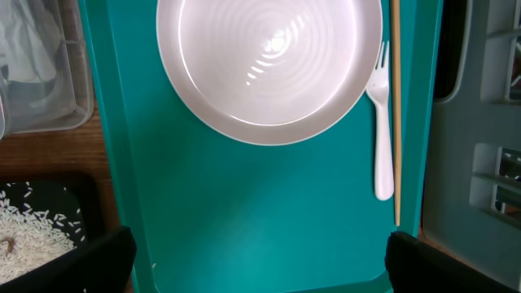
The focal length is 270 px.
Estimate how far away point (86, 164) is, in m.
0.244
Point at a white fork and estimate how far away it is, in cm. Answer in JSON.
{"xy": [377, 89], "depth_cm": 25.1}
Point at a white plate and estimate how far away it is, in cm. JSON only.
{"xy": [270, 60], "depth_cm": 23.6}
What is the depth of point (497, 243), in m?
0.221
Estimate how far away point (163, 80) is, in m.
0.234
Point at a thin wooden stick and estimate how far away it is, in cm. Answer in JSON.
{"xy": [396, 28], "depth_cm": 24.1}
